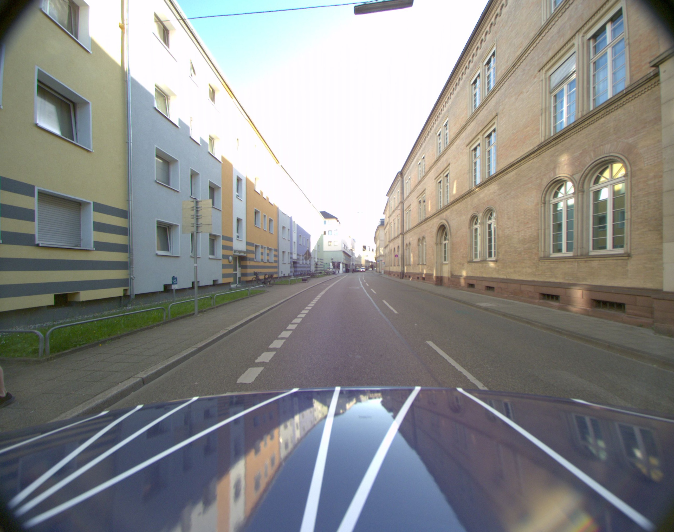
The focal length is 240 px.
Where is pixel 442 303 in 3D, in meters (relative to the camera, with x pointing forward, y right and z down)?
(11.10, 4.89, 1.65)

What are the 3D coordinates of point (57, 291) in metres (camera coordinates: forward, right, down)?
(5.76, -6.85, 0.56)

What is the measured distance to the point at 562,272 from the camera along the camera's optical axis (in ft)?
25.8

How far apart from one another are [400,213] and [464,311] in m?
24.2

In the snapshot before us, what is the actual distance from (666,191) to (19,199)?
13.8 meters

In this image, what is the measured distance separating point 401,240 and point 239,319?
2678 centimetres

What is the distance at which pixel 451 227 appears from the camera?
16.6 metres

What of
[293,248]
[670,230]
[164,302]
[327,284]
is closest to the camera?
[670,230]

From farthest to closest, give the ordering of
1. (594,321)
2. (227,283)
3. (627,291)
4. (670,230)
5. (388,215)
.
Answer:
(388,215)
(227,283)
(594,321)
(627,291)
(670,230)

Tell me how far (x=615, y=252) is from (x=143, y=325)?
12699 mm

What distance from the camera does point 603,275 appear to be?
6.61 m

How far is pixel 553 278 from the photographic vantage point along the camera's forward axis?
27.0ft

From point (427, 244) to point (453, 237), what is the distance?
539 centimetres

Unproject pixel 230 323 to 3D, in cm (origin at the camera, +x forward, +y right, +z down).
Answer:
(695, -316, 160)

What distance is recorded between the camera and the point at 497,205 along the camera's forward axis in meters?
11.3

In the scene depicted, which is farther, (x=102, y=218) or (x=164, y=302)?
(x=164, y=302)

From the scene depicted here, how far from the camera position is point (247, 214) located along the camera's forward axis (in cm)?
1698

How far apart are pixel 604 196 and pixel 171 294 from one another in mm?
15346

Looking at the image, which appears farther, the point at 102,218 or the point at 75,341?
the point at 102,218

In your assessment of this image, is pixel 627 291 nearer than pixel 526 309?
Yes

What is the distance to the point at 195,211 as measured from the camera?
23.1ft

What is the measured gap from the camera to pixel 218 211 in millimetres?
13211

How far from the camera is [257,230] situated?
61.4 feet
